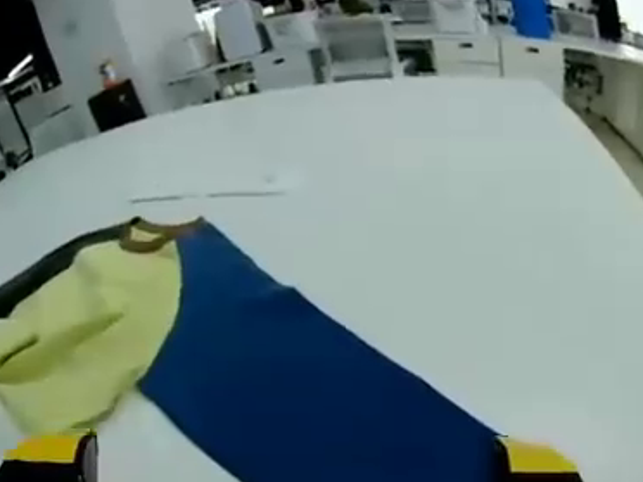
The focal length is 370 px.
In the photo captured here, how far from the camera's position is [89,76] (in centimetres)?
247.9

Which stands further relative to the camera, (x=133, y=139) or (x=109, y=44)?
(x=109, y=44)

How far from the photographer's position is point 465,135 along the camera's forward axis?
463mm

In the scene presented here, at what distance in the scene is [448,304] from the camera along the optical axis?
249 millimetres

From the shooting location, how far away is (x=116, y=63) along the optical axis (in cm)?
236.2

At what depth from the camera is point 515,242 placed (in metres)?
0.283

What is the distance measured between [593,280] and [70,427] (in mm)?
413

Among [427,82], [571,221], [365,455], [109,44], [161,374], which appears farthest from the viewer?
[109,44]

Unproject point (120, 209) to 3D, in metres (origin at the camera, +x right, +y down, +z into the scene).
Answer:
(-0.309, -0.053, 0.505)

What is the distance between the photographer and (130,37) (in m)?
2.271

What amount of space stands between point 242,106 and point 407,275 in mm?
747

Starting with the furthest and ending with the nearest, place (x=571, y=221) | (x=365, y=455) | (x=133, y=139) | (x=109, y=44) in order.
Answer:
1. (x=109, y=44)
2. (x=133, y=139)
3. (x=571, y=221)
4. (x=365, y=455)

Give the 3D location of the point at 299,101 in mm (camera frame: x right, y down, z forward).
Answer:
(-42, -310, 768)

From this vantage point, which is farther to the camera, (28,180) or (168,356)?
(28,180)

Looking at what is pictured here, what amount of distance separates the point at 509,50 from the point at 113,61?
281.8 cm

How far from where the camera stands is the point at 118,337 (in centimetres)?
25.9

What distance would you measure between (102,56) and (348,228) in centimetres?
309.4

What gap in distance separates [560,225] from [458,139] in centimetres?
20.9

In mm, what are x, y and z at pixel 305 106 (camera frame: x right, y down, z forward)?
(-29, -279, 722)

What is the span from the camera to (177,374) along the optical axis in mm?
235

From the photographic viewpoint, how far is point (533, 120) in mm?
489

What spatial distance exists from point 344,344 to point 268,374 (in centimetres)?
5.4

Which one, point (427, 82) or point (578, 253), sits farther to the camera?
point (427, 82)
